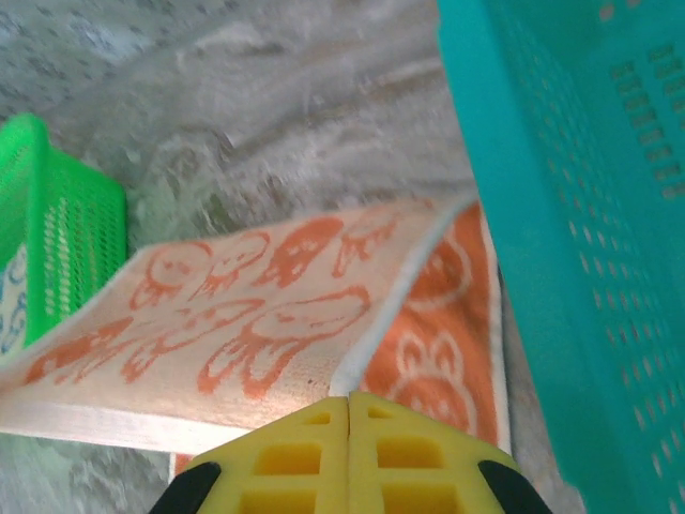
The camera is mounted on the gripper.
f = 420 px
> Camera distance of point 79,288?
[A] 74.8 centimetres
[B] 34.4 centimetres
B
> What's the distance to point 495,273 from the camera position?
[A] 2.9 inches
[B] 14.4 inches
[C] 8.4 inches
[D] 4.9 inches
C
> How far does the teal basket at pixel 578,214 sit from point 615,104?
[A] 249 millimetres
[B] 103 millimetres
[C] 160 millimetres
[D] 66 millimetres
B
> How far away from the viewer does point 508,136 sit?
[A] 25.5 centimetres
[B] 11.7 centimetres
B
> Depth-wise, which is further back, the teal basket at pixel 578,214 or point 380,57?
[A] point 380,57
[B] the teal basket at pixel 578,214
A
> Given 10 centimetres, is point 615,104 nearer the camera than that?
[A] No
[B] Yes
A
